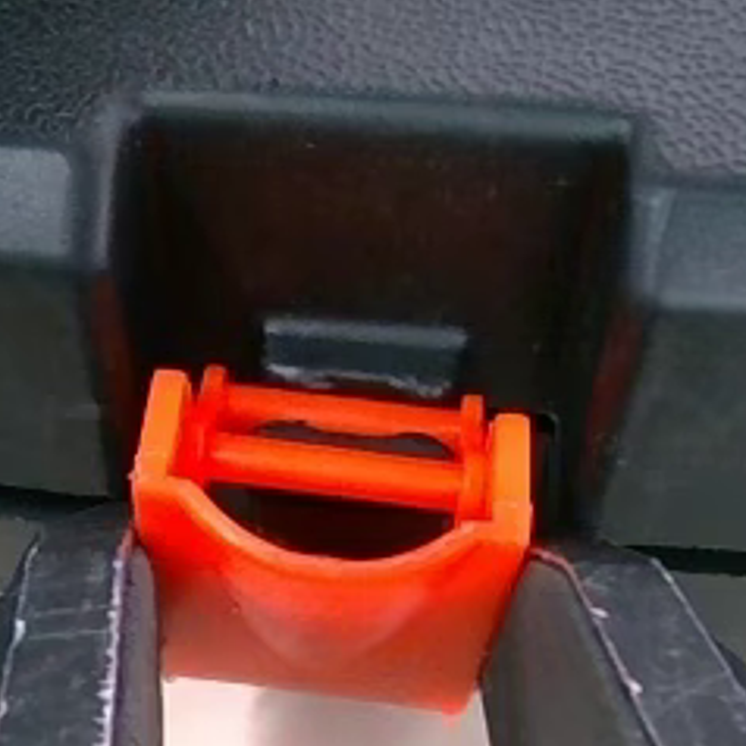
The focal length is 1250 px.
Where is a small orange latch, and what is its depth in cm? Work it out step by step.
Location: (258, 612)
Endpoints: (137, 513), (523, 562)
Apparent size = sqrt((523 - 137)^2 + (562 - 513)^2) = 389 px
True size ≈ 2.7 cm
Depth = focal length * true size / apparent size = 1250 * 2.7 / 389 = 8.7 cm
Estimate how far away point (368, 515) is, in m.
0.096
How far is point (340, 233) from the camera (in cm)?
9.2
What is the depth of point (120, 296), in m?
0.087
